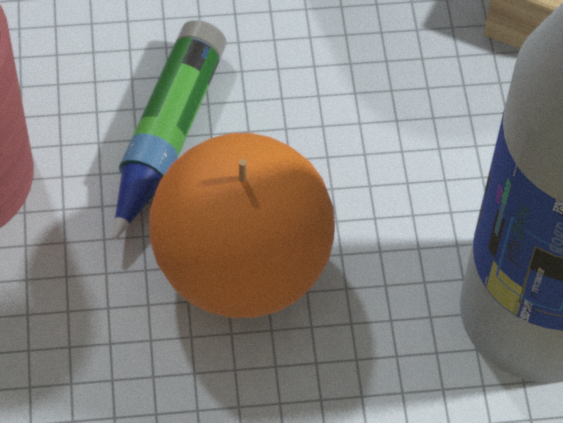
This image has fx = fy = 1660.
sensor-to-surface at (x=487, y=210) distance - 54 centimetres
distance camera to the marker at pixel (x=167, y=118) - 63 centimetres
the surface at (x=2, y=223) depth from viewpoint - 62 centimetres
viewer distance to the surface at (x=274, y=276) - 56 centimetres
